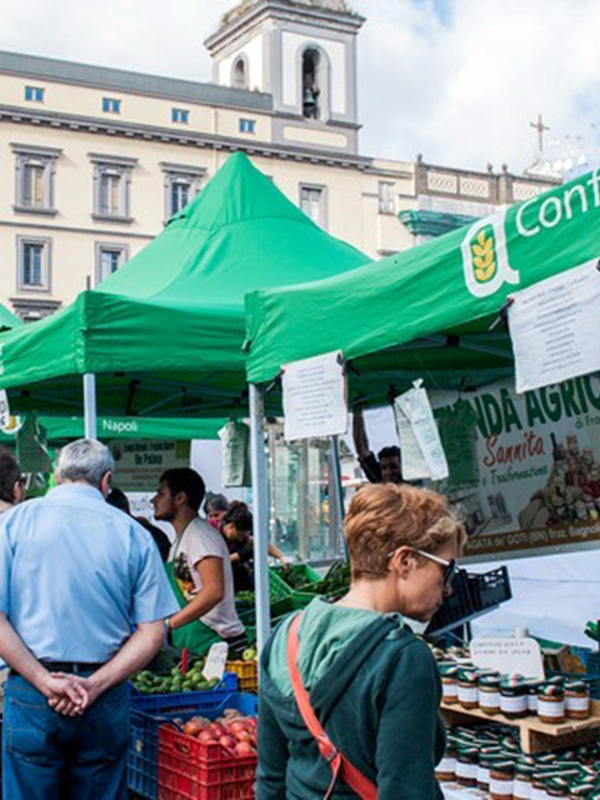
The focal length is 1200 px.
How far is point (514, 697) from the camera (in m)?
4.418
